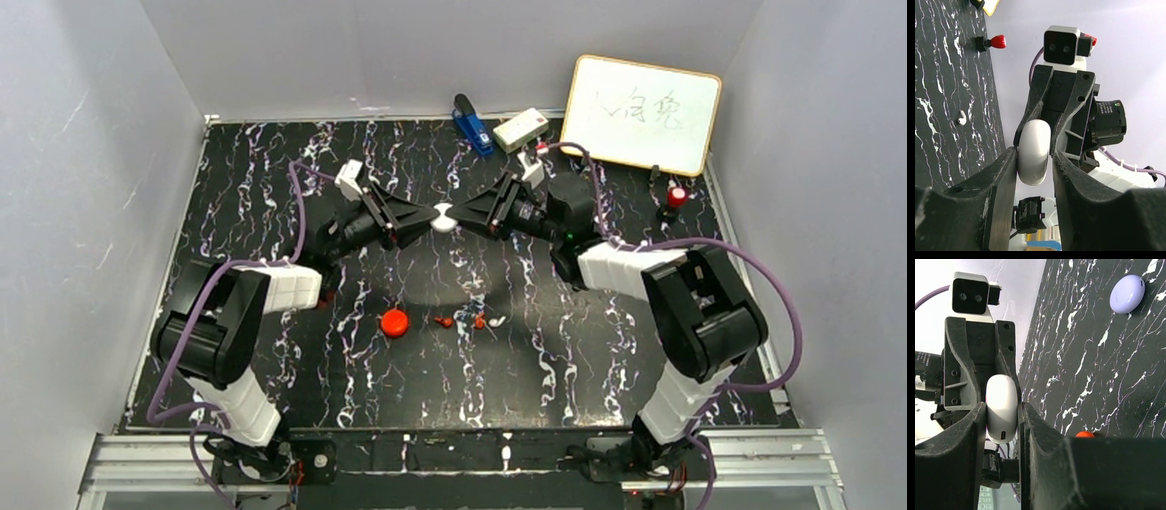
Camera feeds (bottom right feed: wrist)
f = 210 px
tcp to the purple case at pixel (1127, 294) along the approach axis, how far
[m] 0.176
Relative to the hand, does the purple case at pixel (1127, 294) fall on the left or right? right
